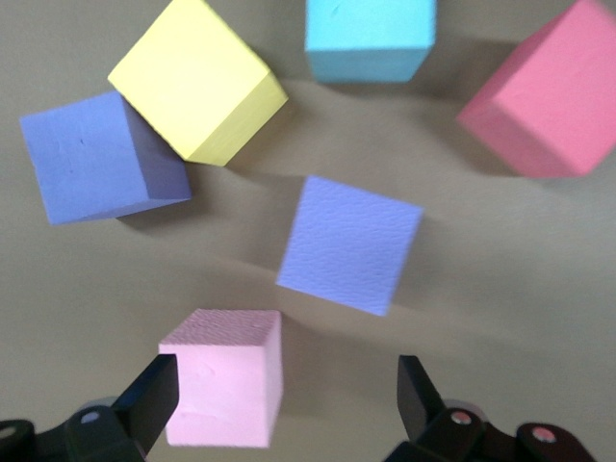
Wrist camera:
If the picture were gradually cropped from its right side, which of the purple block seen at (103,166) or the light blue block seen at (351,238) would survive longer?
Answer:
The purple block
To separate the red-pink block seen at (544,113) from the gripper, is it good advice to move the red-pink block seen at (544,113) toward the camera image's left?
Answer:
No
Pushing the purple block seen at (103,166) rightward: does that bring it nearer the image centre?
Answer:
Yes
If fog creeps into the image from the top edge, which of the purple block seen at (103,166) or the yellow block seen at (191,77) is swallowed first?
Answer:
The yellow block
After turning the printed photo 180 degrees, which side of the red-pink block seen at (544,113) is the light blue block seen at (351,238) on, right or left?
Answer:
Right
